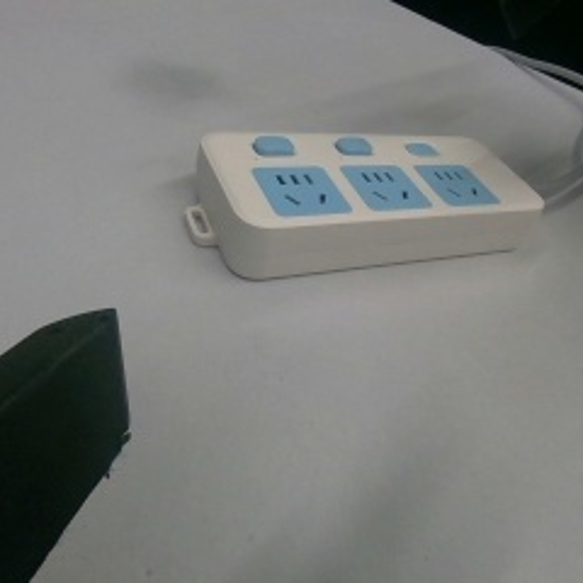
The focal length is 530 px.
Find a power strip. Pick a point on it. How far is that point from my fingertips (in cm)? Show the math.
Where the fingertips would meet: at (377, 326), depth ≈ 11.4 cm
Power strip: at (319, 200), depth ≈ 21.9 cm
Ahead = object depth - fingertip depth = 21.9 - 11.4 = 10.5 cm
Right of the fingertips ≈ -1.5 cm
Down from the fingertips ≈ -4.5 cm
Distance = sqrt(ahead^2 + right^2 + down^2) = sqrt(10.5^2 + (-1.5)^2 + (-4.5)^2) = 11.5 cm
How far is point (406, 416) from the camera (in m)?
0.19
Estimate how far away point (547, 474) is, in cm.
18.5
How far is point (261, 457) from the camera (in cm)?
16.4
